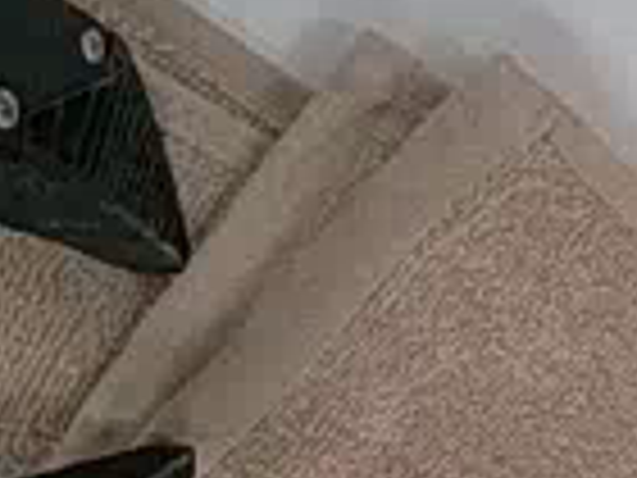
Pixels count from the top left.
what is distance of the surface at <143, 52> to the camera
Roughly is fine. roughly 19 centimeters
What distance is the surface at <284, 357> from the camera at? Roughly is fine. roughly 20 centimeters
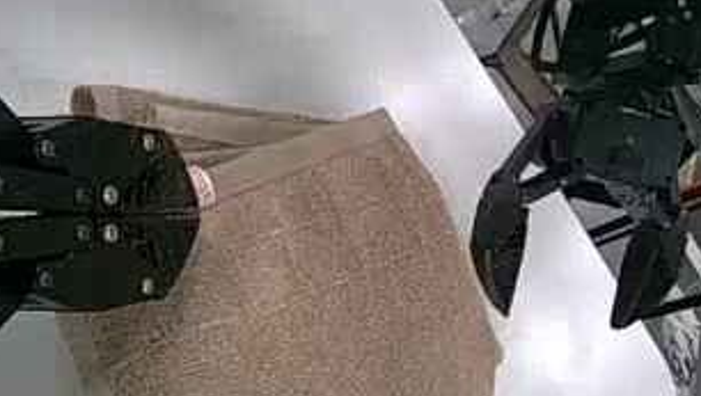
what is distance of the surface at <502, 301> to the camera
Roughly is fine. roughly 33 centimeters
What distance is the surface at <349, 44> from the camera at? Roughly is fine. roughly 42 centimeters
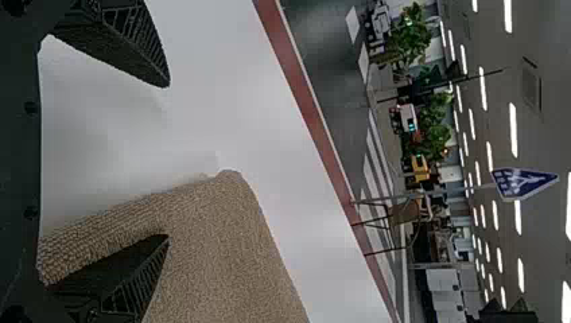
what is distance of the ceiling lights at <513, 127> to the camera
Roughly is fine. roughly 524 centimeters
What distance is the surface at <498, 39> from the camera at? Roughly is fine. roughly 529 centimeters
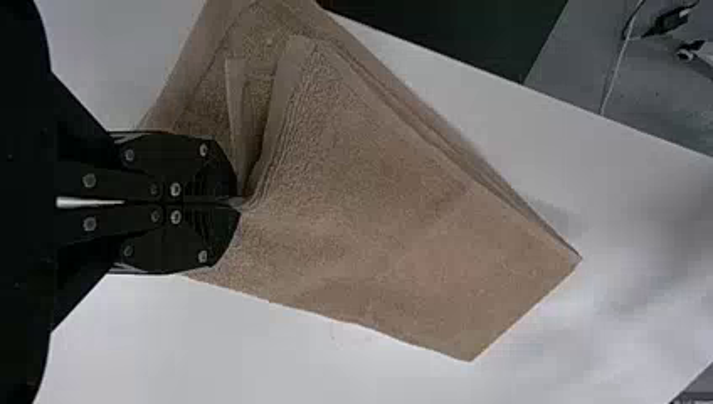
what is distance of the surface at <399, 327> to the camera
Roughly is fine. roughly 37 centimeters
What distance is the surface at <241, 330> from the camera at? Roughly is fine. roughly 35 centimeters
